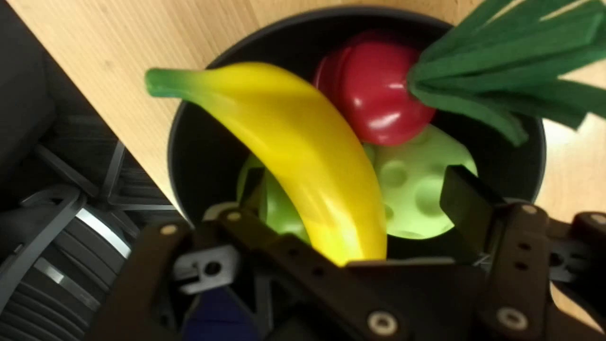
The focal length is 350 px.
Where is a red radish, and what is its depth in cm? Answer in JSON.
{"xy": [360, 72], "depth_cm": 12.5}
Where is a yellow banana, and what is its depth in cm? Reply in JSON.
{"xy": [268, 105], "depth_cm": 11.2}
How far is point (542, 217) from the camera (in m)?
0.107
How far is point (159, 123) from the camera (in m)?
0.226
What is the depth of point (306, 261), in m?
0.085
